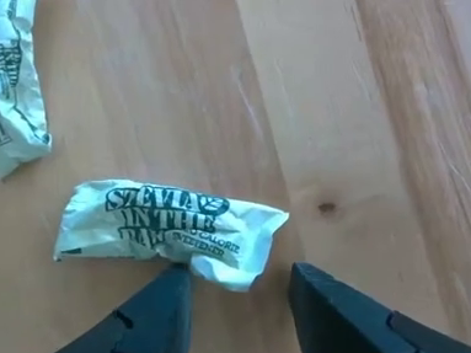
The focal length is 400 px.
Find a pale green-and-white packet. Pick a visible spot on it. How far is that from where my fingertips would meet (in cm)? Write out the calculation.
Where the fingertips would meet: pixel (251, 283), depth ≈ 10.9 cm
Pale green-and-white packet: pixel (129, 218), depth ≈ 9.9 cm
Forward = object depth − fingertip depth = 9.9 − 10.9 = -1.0 cm
Right of the fingertips ≈ -3.1 cm
Down from the fingertips ≈ -1.8 cm
Distance = √(forward² + right² + down²) = √((-1.0)² + (-3.1)² + (-1.8)²) = 3.7 cm
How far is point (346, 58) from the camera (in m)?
0.10
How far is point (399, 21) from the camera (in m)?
0.10
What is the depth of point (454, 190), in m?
0.10
